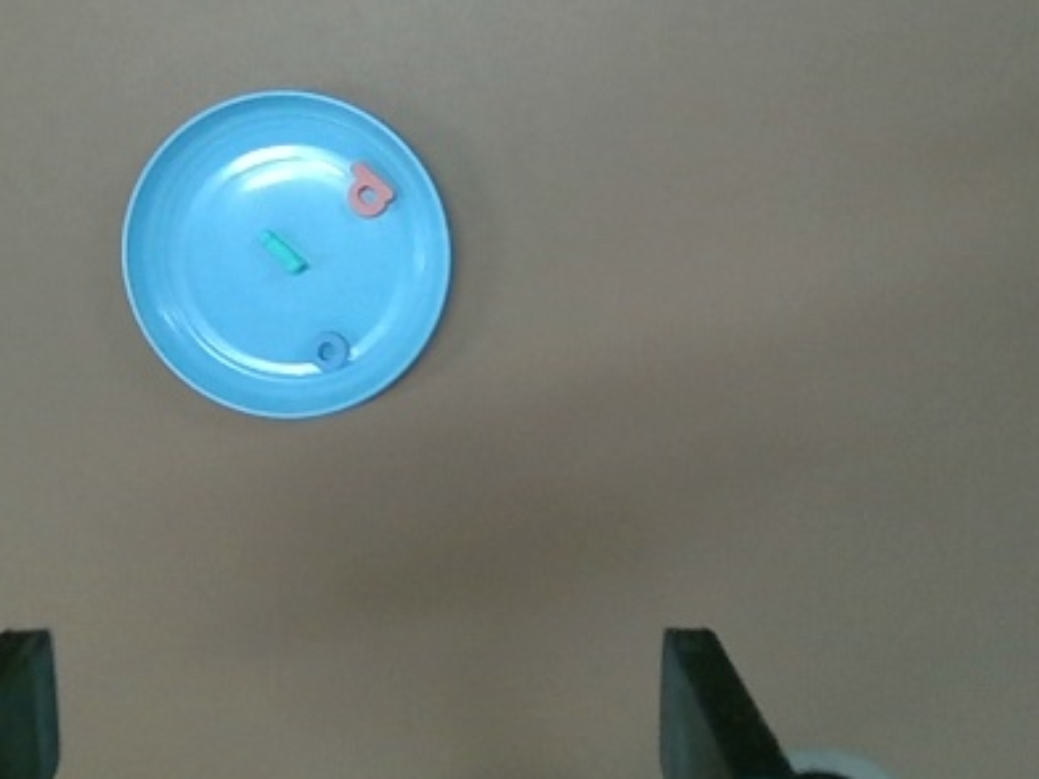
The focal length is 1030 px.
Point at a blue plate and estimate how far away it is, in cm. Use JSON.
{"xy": [287, 223], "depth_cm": 63.2}
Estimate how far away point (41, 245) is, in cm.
64.4
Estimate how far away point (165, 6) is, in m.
0.626
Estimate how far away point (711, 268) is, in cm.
63.6
